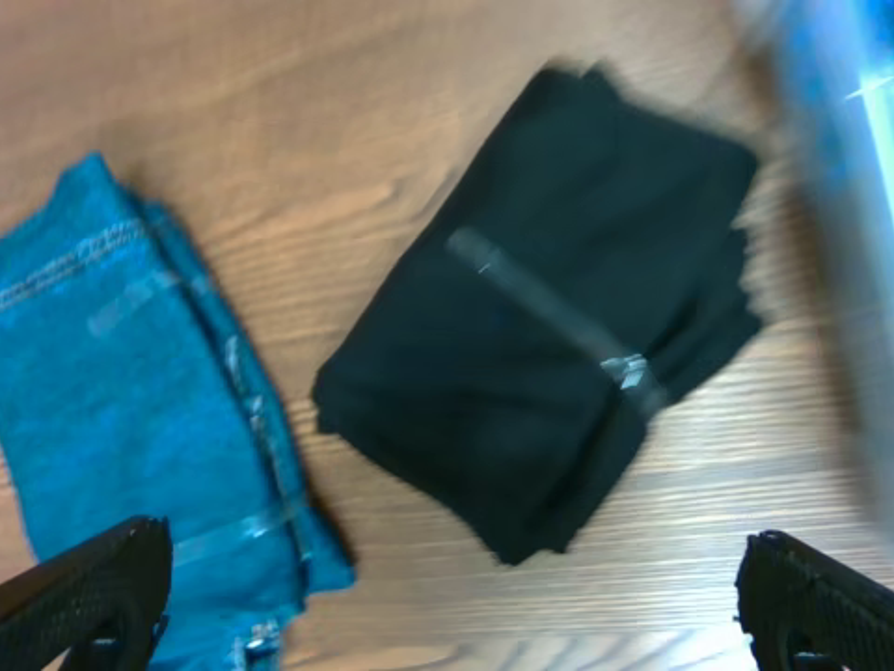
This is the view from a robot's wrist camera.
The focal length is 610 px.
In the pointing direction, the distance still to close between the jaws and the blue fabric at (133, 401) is 23 cm.
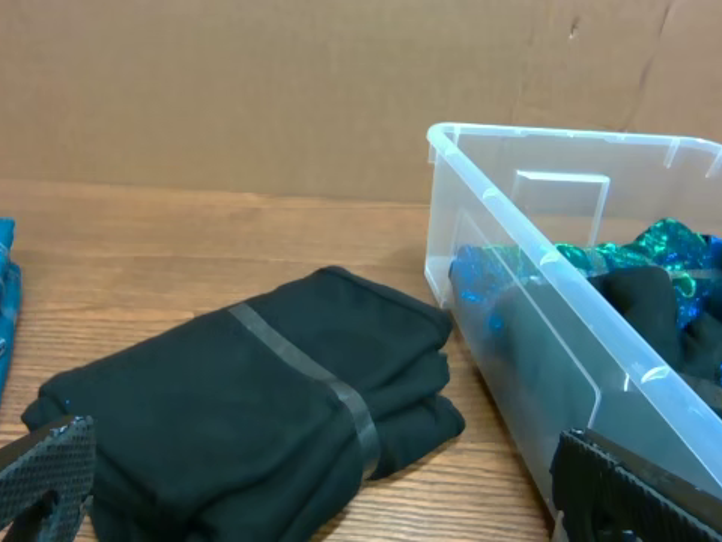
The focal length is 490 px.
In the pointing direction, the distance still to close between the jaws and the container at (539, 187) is 37 cm.
